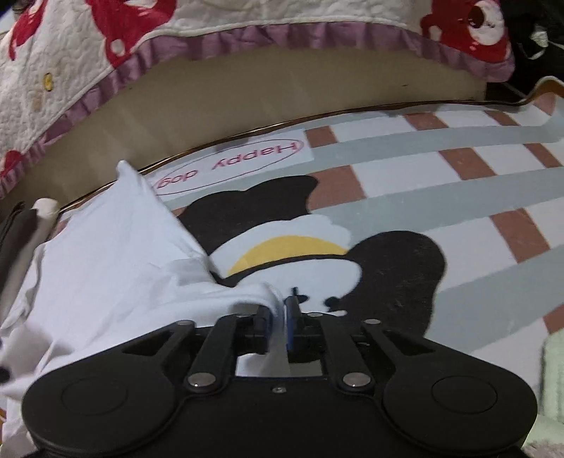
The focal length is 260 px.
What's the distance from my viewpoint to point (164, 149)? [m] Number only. 0.477
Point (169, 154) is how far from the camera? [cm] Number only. 48.6
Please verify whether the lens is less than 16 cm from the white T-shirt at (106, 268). no
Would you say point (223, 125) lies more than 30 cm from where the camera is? yes
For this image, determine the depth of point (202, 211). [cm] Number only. 34.5
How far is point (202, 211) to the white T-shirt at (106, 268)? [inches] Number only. 6.9
